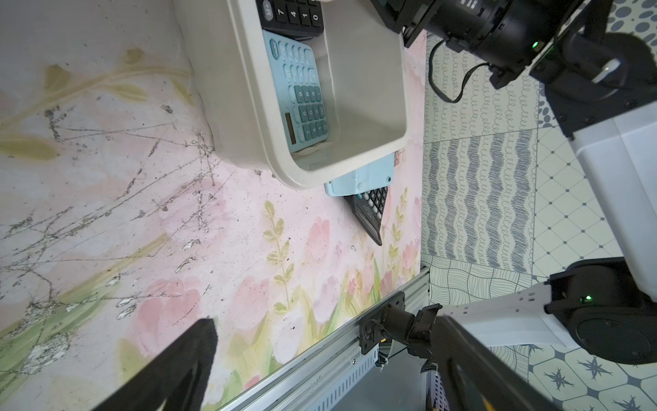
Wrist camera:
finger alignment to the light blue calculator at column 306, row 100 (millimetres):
left by 23 / up by 62
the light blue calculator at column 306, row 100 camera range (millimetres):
293
